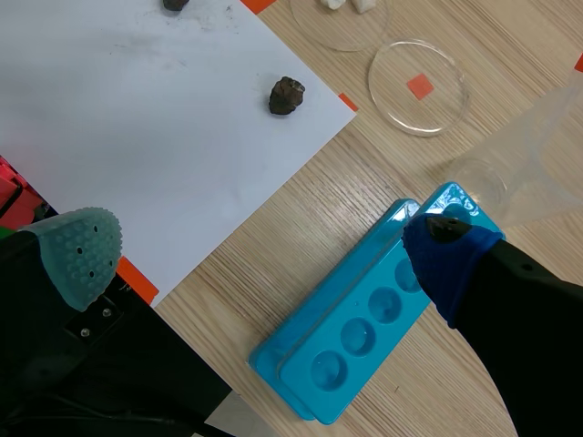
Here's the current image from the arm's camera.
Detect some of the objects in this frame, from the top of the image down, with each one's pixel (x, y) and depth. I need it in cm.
- clear petri dish: [343, 28]; 31.0 cm
- clear petri dish: [416, 86]; 31.2 cm
- orange tape piece: [420, 86]; 31.3 cm
- brown rock: [287, 94]; 26.4 cm
- white paper sheet: [180, 127]; 26.3 cm
- clear plastic beaker: [531, 168]; 23.3 cm
- orange tape piece: [127, 270]; 23.5 cm

